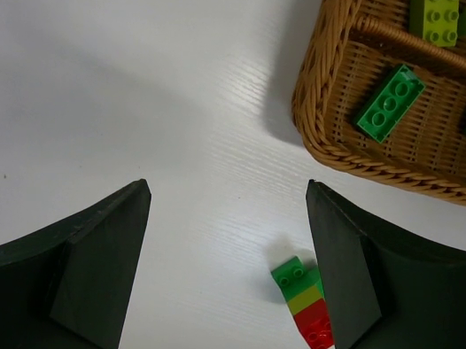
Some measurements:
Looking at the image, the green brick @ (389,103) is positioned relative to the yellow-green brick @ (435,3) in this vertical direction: down.
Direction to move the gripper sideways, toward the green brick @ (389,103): right.
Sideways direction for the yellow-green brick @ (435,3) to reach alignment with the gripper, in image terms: left.
